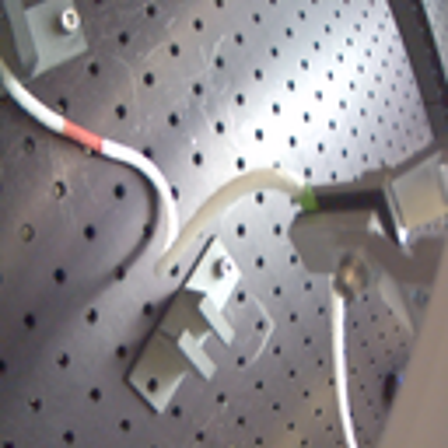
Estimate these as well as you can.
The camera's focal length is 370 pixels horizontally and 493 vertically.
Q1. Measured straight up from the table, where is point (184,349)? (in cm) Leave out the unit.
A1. 2.9

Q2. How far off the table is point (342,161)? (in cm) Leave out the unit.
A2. 0.0

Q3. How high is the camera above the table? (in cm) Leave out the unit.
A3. 20.0

